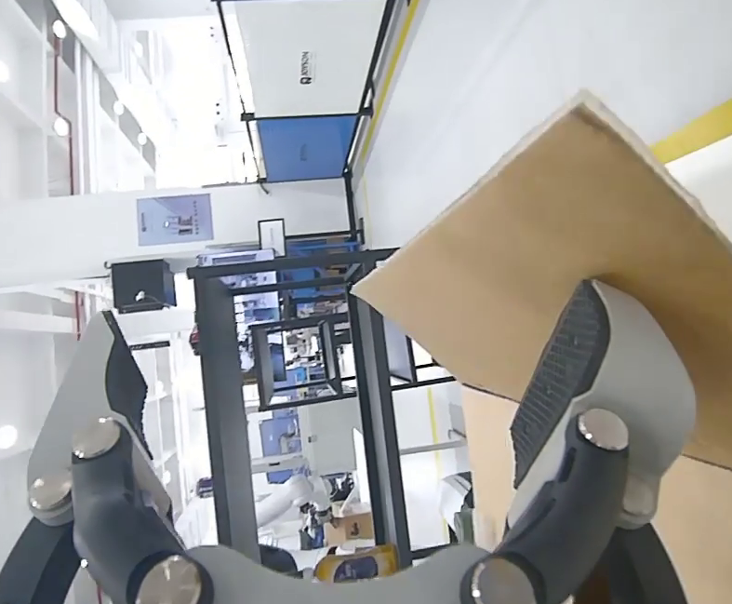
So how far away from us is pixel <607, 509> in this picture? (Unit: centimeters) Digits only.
6.8

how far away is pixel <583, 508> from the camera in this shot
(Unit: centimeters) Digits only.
6.8

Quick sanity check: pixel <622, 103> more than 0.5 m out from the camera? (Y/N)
Y

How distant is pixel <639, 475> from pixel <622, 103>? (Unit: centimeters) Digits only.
138.8

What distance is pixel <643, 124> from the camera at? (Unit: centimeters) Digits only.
111.0

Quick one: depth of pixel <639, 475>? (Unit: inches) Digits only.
3.1

